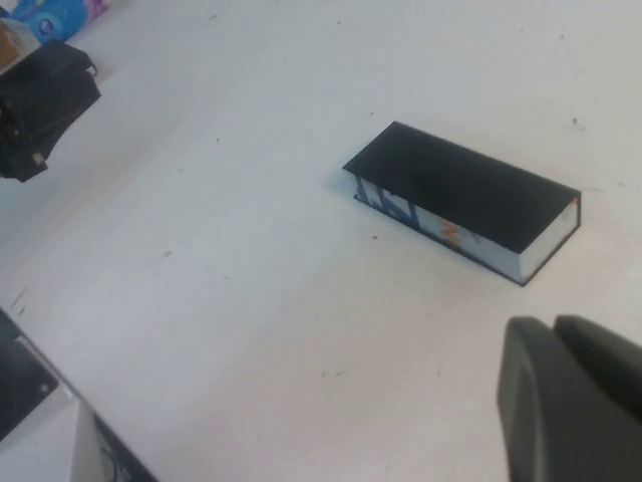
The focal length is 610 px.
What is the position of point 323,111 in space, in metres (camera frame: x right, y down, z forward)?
(0.004, -0.144, 0.617)

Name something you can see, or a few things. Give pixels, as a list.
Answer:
- glasses case (466, 195)

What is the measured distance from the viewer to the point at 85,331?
52.0cm

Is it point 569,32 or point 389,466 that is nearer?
point 389,466

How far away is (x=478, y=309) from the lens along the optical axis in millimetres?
416

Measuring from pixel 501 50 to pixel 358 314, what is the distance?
0.32m

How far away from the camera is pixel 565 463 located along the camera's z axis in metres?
0.06

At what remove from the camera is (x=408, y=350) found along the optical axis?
41.3 cm

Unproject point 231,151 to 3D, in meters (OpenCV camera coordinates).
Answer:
(-0.090, -0.105, 0.623)

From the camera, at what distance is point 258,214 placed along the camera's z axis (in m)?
0.55

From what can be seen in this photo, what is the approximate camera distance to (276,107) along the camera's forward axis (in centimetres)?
64.7

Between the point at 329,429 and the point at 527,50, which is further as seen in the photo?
the point at 527,50

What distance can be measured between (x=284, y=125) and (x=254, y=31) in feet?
0.70

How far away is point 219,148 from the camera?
632mm

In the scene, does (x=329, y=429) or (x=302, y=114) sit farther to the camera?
(x=302, y=114)

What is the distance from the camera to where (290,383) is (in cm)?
42.3

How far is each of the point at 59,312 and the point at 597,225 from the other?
44.7 cm

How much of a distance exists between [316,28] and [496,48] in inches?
8.99
